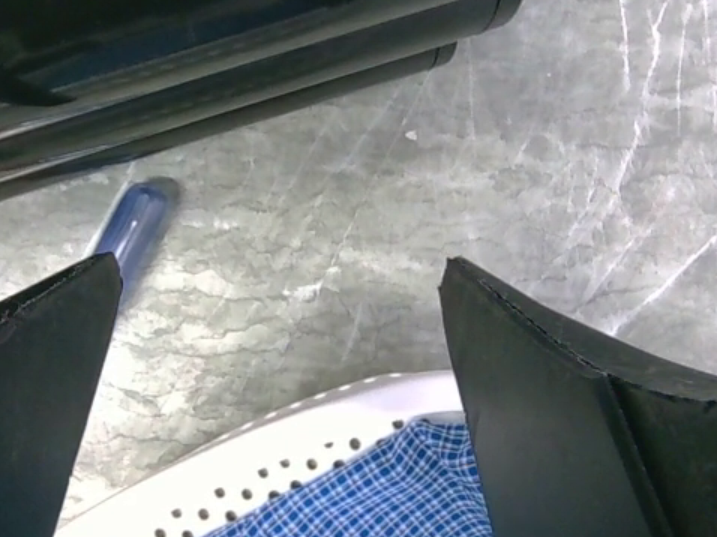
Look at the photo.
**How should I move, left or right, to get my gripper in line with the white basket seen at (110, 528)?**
Left.

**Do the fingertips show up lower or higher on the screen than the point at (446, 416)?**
Higher.

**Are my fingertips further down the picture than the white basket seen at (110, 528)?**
No.

